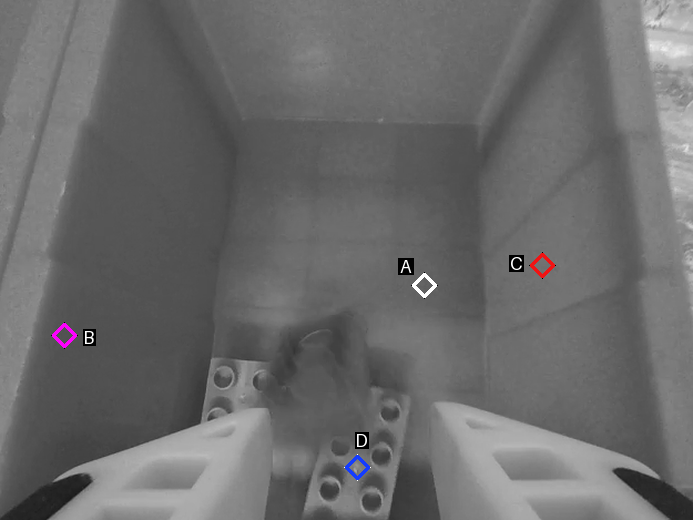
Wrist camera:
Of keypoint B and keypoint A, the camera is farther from keypoint A.
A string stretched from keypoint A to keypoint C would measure 3 inches.
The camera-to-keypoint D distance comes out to 6 inches.
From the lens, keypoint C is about 6 inches away.
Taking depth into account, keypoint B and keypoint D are 4 inches apart.
